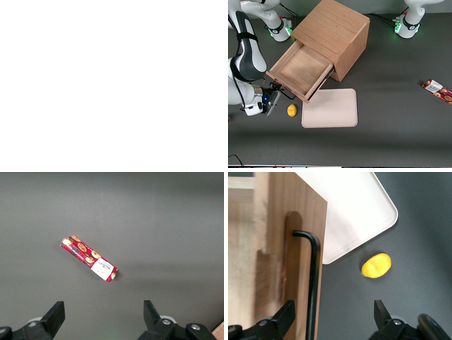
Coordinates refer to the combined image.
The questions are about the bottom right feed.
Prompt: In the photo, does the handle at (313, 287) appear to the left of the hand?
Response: yes

